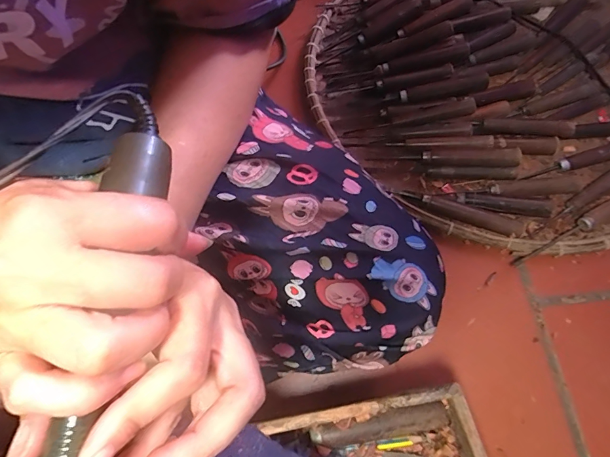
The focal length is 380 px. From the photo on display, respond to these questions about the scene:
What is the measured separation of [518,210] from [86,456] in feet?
1.416

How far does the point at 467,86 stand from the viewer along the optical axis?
1.547 ft

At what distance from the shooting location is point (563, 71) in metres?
0.488

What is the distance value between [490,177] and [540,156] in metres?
0.071

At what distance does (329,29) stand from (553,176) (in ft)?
1.234

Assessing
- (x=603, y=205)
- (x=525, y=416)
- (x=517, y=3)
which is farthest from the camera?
(x=517, y=3)

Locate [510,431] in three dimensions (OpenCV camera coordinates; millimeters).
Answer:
(191, 187, 360)

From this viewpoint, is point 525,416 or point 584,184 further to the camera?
point 584,184

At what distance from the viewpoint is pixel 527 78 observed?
1.628 ft

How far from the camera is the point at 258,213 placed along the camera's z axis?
0.299 metres

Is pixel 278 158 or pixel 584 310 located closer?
pixel 278 158

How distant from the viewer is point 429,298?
0.295 metres

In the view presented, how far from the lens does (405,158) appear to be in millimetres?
471

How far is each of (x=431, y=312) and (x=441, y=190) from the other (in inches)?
8.29

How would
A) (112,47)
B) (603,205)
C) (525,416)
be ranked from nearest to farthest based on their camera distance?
(112,47) → (525,416) → (603,205)

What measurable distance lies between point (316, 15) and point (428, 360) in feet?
1.637

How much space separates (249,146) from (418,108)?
26.9 cm

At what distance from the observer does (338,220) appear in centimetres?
29.5

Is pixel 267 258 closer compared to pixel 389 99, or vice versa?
pixel 267 258

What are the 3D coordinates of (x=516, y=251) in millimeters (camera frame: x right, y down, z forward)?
(231, 24, 410)

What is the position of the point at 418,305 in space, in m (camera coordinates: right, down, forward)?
(0.087, 0.057, 0.292)

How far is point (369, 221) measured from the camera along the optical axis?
30.0 centimetres

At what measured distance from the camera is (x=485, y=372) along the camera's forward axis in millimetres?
377
